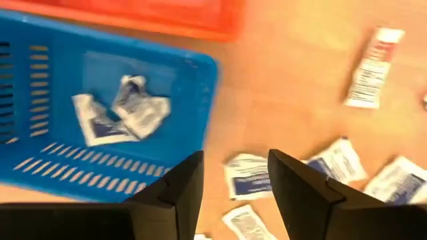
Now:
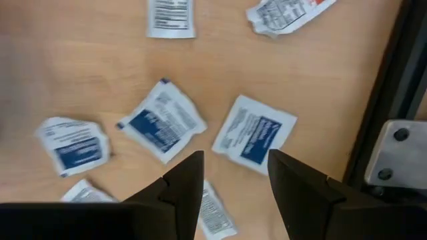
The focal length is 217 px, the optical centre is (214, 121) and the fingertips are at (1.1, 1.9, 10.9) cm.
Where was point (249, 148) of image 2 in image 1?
[394, 197]
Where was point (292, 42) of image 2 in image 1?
out of view
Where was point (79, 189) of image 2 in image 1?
[241, 211]
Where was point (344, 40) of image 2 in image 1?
out of view
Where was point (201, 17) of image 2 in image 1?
[385, 94]
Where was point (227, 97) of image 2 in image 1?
[388, 155]
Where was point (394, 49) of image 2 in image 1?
out of view
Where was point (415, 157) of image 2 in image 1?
out of view
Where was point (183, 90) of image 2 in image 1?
[354, 146]
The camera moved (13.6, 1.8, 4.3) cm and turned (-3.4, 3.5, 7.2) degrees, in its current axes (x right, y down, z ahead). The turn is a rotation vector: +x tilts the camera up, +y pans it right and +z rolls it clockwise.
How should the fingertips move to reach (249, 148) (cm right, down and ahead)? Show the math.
Same point in image 1: (394, 197)
Lens distortion: small
With the camera's turn undone = (394, 197) rotated by (3.4, -3.5, -7.2) degrees = (377, 159)
Disparity in x = 377 - 249 = 128 px
Pixels from centre = 377 - 214 = 163 px
Depth = (focal length * move right - pixels from centre * move ahead) / disparity = (217 * 13.6 - 163 * 4.3) / 128 = (2951.2 - 700.9) / 128 = 2250.3 / 128 = 17.6 cm
Right of the camera = (x - centre x) * depth / focal length = (249 - 214) * 17.6 / 217 = 2.8 cm
Down from the camera = (y - centre y) * depth / focal length = (148 - 121) * 17.6 / 217 = 2.2 cm
Offset = (right, down, depth) - fingertips = (2.8, 2.2, 17.6) - (1.1, 1.9, 10.9) = (1.7, 0.3, 6.7) cm
Between the fingers? no
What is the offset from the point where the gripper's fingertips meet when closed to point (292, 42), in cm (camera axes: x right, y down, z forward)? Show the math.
Same point in image 1: out of view, so can't triangulate
Depth ≈ 14.8 cm
Right of the camera = (x - centre x) * depth / focal length = (292 - 214) * 14.8 / 217 = 5.3 cm
Down from the camera = (y - centre y) * depth / focal length = (42 - 121) * 14.8 / 217 = -5.4 cm
Offset = (right, down, depth) - fingertips = (5.3, -5.4, 14.8) - (1.1, 1.9, 10.9) = (4.2, -7.3, 3.9) cm
Between the fingers? no
